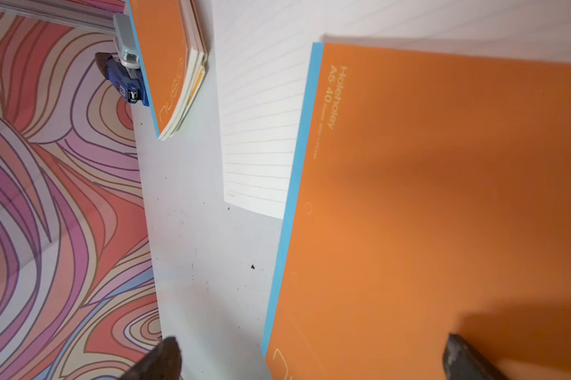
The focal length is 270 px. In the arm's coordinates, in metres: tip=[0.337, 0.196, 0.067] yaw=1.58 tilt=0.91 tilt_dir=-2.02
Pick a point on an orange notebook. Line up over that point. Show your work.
Orange notebook: at (502, 209)
Going straight down, the gripper lands at: (389, 310)
Error right in the picture ~ 0.040 m
Error up in the picture ~ 0.048 m
Picture right, in the arm's axes = (cos(yaw), sin(yaw)) = (cos(1.58), sin(1.58)) = (-0.009, 1.000)
Picture up, in the arm's axes = (-sin(yaw), cos(yaw)) = (-1.000, -0.009)
Move = error right * picture right + error up * picture up = 0.040 * (-0.009, 1.000) + 0.048 * (-1.000, -0.009) = (-0.048, 0.040) m
Goal = tip + move = (0.337, 0.196) + (-0.048, 0.040) = (0.289, 0.236) m
Distance to move = sqrt((-0.048)**2 + 0.040**2) = 0.062 m
Lined up before the move (within 0.02 m)? 0.062 >= 0.02, so no
